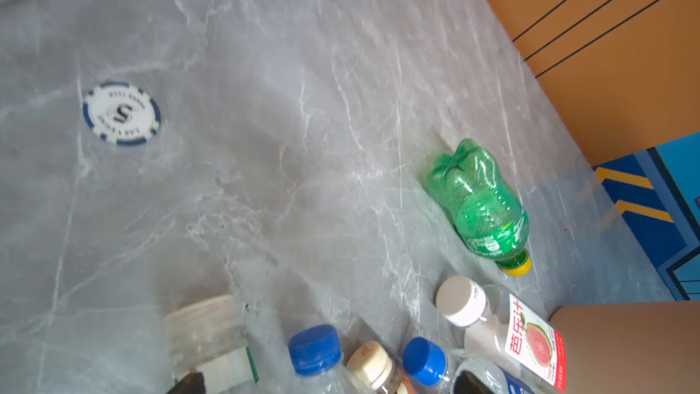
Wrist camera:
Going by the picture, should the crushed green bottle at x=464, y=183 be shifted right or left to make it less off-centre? left
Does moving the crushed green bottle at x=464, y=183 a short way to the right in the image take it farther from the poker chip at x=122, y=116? yes
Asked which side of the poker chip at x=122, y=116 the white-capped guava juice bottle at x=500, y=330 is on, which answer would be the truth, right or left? right
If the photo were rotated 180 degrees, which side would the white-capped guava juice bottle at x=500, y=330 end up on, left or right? left
